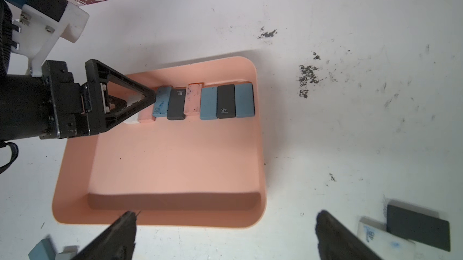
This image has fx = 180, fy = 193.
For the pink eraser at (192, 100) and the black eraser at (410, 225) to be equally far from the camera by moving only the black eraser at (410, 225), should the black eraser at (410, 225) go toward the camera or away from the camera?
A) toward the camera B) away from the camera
B
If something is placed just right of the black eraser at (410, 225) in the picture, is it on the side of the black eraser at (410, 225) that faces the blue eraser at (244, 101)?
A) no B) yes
A
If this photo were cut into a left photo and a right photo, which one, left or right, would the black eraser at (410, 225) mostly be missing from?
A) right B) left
B
